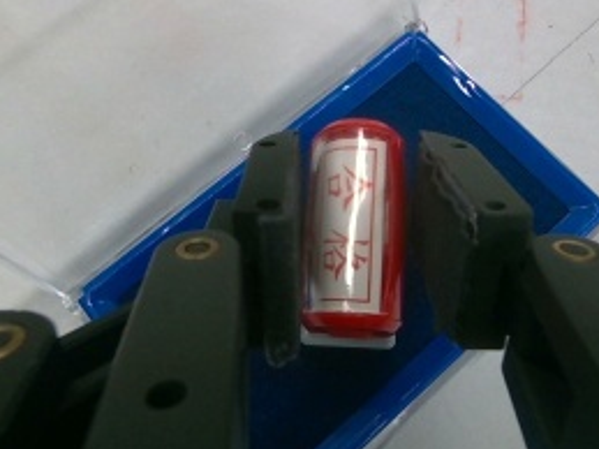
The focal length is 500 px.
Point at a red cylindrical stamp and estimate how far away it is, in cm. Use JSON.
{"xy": [355, 227], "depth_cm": 10.2}
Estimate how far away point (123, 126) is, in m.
0.173
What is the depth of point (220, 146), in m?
0.170
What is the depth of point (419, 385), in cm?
13.3
